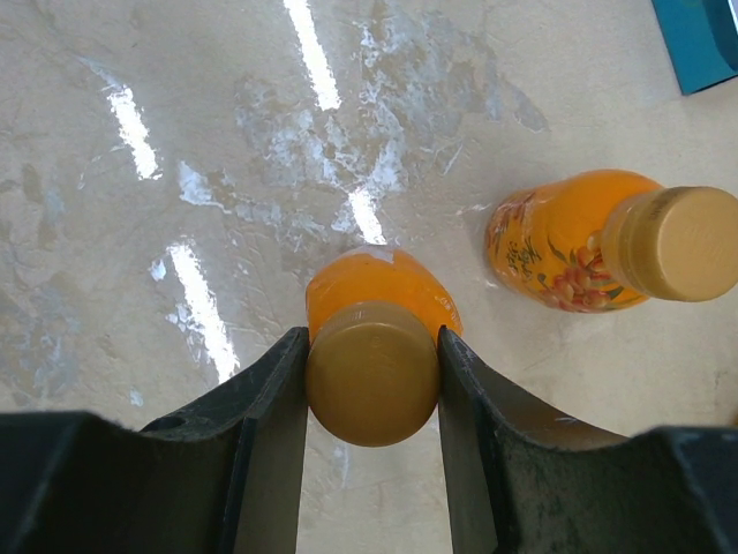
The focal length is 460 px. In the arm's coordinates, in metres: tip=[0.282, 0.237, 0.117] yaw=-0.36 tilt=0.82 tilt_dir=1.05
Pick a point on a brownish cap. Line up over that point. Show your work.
Brownish cap: at (373, 375)
Where the gripper would land: (373, 338)
Offset right in the image ~ -0.004 m
Offset up in the image ~ -0.008 m
Image right, in the arm's axes = (cos(yaw), sin(yaw)) = (cos(-0.36), sin(-0.36)) = (0.936, -0.352)
Image up, in the arm's axes = (-sin(yaw), cos(yaw)) = (0.352, 0.936)
Move = offset right * image right + offset up * image up = -0.004 * (0.936, -0.352) + (-0.008) * (0.352, 0.936) = (-0.007, -0.006) m
New position = tip + move = (0.282, 0.237) + (-0.007, -0.006) = (0.275, 0.231) m
Distance to move = sqrt((-0.007)**2 + (-0.006)**2) = 0.009 m
Already lined up (within 0.02 m)? 0.009 < 0.02, so yes
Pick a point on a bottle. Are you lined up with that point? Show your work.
Bottle: at (601, 241)
Where the gripper would land: (373, 338)
Offset right in the image ~ 0.091 m
Offset up in the image ~ 0.032 m
Image right, in the arm's axes = (cos(yaw), sin(yaw)) = (cos(-0.36), sin(-0.36)) = (0.936, -0.352)
Image up, in the arm's axes = (-sin(yaw), cos(yaw)) = (0.352, 0.936)
Move = offset right * image right + offset up * image up = 0.091 * (0.936, -0.352) + 0.032 * (0.352, 0.936) = (0.096, -0.002) m
New position = tip + move = (0.282, 0.237) + (0.096, -0.002) = (0.378, 0.235) m
Distance to move = sqrt(0.096**2 + (-0.002)**2) = 0.096 m
Lined up (within 0.02 m)? 0.096 >= 0.02, so no
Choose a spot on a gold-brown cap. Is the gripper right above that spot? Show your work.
Gold-brown cap: at (677, 233)
Where the gripper would land: (373, 338)
Offset right in the image ~ 0.099 m
Offset up in the image ~ 0.034 m
Image right, in the arm's axes = (cos(yaw), sin(yaw)) = (cos(-0.36), sin(-0.36)) = (0.936, -0.352)
Image up, in the arm's axes = (-sin(yaw), cos(yaw)) = (0.352, 0.936)
Move = offset right * image right + offset up * image up = 0.099 * (0.936, -0.352) + 0.034 * (0.352, 0.936) = (0.105, -0.003) m
New position = tip + move = (0.282, 0.237) + (0.105, -0.003) = (0.387, 0.234) m
Distance to move = sqrt(0.105**2 + (-0.003)**2) = 0.105 m
Lined up (within 0.02 m)? 0.105 >= 0.02, so no
